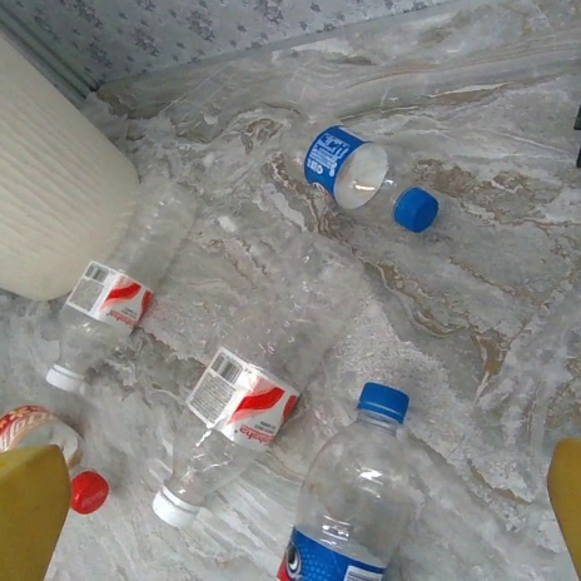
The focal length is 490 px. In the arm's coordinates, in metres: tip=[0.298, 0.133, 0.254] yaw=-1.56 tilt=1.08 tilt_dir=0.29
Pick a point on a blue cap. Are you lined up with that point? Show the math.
Blue cap: pixel (385, 400)
Going straight down, the gripper lands at: (505, 548)
Error right in the picture ≈ -0.046 m
Error up in the picture ≈ 0.080 m
Picture right, in the arm's axes = (cos(yaw), sin(yaw)) = (cos(-1.56), sin(-1.56)) = (0.011, -1.000)
Picture up, in the arm's axes = (-sin(yaw), cos(yaw)) = (1.000, 0.011)
Move = error right · picture right + error up · picture up = -0.046 · (0.011, -1.000) + 0.080 · (1.000, 0.011) = (0.079, 0.047) m
Goal = tip + move = (0.298, 0.133) + (0.079, 0.047) = (0.377, 0.180) m
Distance to move = √(0.079² + 0.047²) = 0.092 m
Lined up (within 0.02 m)? 0.092 ≥ 0.02, so no
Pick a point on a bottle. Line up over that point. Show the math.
Bottle: pixel (354, 502)
Going straight down, the gripper lands at: (505, 548)
Error right in the picture ≈ -0.071 m
Error up in the picture ≈ 0.024 m
Picture right, in the arm's axes = (cos(yaw), sin(yaw)) = (cos(-1.56), sin(-1.56)) = (0.011, -1.000)
Picture up, in the arm's axes = (-sin(yaw), cos(yaw)) = (1.000, 0.011)
Move = error right · picture right + error up · picture up = -0.071 · (0.011, -1.000) + 0.024 · (1.000, 0.011) = (0.023, 0.071) m
Goal = tip + move = (0.298, 0.133) + (0.023, 0.071) = (0.321, 0.204) m
Distance to move = √(0.023² + 0.071²) = 0.075 m
Lined up before moving (within 0.02 m)? 0.075 ≥ 0.02, so no
